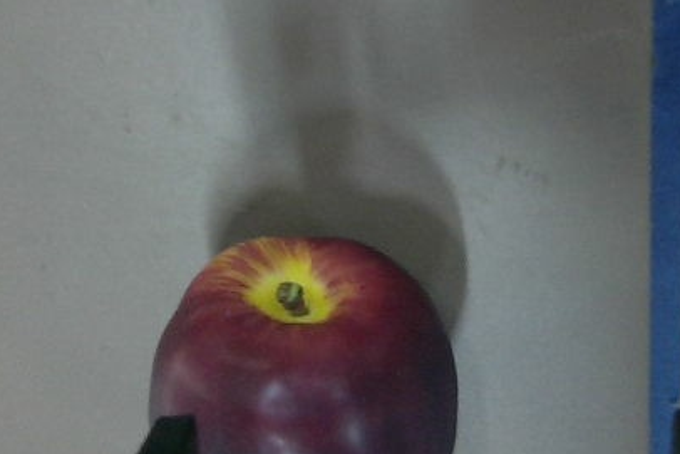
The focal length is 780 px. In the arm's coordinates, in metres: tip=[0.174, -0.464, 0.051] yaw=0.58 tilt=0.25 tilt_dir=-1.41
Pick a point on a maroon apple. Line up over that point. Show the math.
Maroon apple: at (302, 391)
Going straight down, the gripper lands at: (435, 333)
Error right in the picture ≈ -0.029 m
Error up in the picture ≈ 0.000 m
Picture right, in the arm's axes = (cos(yaw), sin(yaw)) = (cos(0.58), sin(0.58)) = (0.836, 0.548)
Picture up, in the arm's axes = (-sin(yaw), cos(yaw)) = (-0.548, 0.836)
Move = error right × picture right + error up × picture up = -0.029 × (0.836, 0.548) + 0.000 × (-0.548, 0.836) = (-0.024, -0.016) m
Target = tip + move = (0.174, -0.464) + (-0.024, -0.016) = (0.150, -0.480) m
Distance to move = √((-0.024)² + (-0.016)²) = 0.029 m
Already lined up (within 0.02 m)? 0.029 ≥ 0.02, so no
